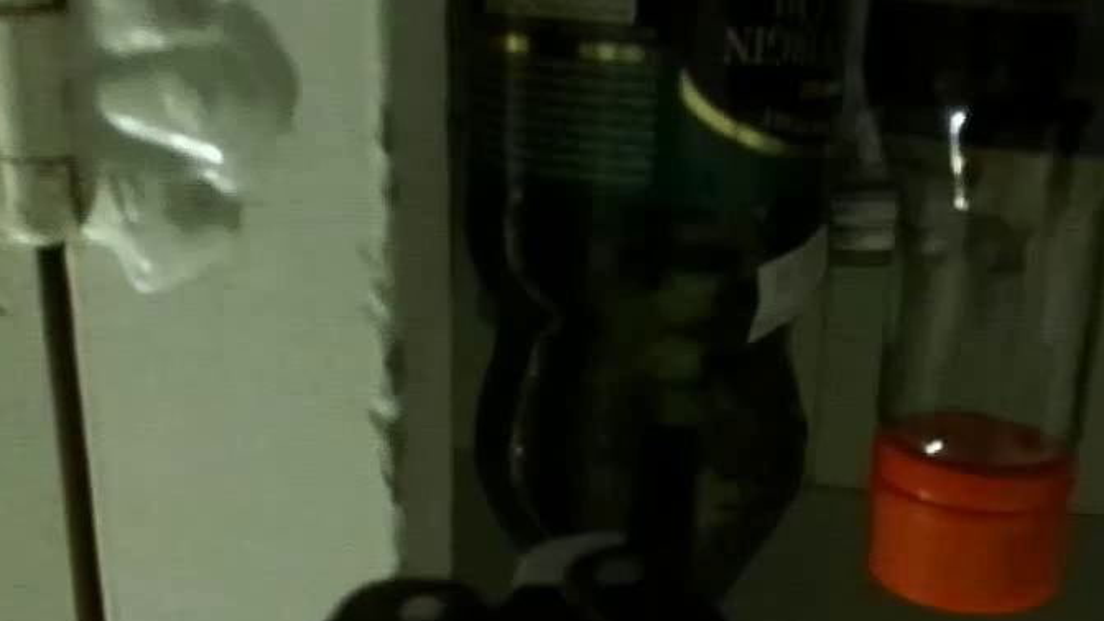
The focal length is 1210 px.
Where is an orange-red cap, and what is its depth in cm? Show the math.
Pixel: (971, 522)
Endpoints: (870, 517), (1065, 542)
Span in the image = √((1065 − 870)² + (542 − 517)²) = 197 px
Physical span ≈ 3.0 cm
Distance from the camera = focal length × physical span ÷ span in the image = 1210 × 3.0 ÷ 197 = 18.4 cm
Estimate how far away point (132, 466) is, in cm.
16.5
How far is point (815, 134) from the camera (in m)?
0.203
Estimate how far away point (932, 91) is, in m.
0.170
